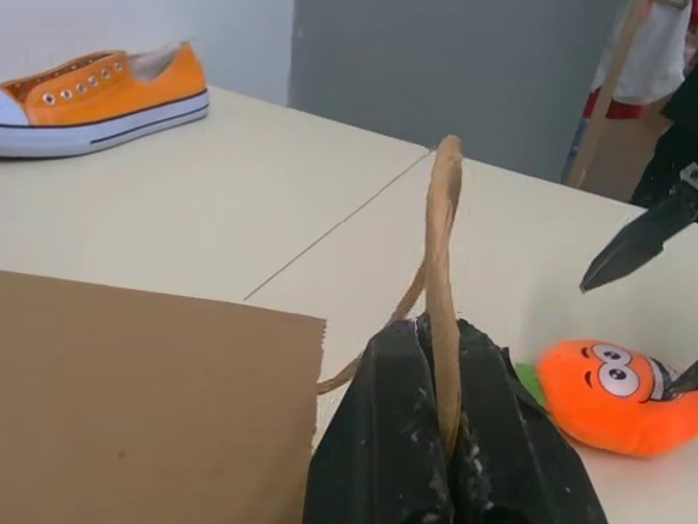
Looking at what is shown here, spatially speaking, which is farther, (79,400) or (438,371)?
(79,400)

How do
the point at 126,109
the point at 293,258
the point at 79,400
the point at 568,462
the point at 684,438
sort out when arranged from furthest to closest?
the point at 126,109 > the point at 293,258 > the point at 684,438 > the point at 79,400 > the point at 568,462

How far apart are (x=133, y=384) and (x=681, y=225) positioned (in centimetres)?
28.1

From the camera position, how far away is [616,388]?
0.267m

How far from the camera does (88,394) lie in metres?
0.105

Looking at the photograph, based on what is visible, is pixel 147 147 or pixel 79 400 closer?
pixel 79 400

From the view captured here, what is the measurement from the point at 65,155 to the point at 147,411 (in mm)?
459

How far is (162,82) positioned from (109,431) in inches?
21.15

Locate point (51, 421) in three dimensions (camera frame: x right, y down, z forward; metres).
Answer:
(-0.052, 0.028, 0.099)

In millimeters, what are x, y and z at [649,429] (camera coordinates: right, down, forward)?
(150, 84, 265)

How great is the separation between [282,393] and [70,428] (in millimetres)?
38

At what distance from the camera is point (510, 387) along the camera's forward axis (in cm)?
6.8

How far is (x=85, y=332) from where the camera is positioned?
0.388 feet

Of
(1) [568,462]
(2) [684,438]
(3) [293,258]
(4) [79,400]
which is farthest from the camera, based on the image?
(3) [293,258]

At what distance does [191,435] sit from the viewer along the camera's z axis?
0.102m

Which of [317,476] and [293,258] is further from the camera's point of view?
[293,258]

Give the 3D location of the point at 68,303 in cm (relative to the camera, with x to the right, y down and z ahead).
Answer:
(-6.1, 0.9, 12.5)

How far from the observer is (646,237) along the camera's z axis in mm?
286

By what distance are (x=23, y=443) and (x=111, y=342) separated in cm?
2.7

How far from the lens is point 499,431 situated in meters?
0.062

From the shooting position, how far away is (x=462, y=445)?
0.201 feet

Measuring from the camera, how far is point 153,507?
89 mm

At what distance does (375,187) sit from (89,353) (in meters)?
0.427
